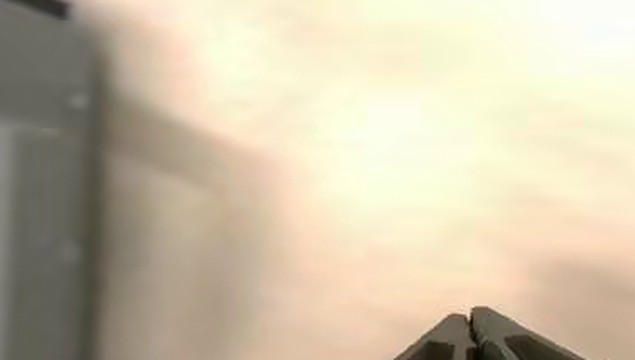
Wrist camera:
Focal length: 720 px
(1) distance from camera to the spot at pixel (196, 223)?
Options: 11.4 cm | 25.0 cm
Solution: 25.0 cm
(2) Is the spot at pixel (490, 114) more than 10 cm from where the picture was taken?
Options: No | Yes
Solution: Yes
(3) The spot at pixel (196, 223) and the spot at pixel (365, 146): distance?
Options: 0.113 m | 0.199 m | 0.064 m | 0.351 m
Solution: 0.064 m
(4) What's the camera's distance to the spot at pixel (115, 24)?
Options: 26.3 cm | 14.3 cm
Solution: 26.3 cm
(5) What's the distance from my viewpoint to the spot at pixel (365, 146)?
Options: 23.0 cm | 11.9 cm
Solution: 23.0 cm
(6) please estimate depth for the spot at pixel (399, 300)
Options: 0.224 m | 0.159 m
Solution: 0.224 m
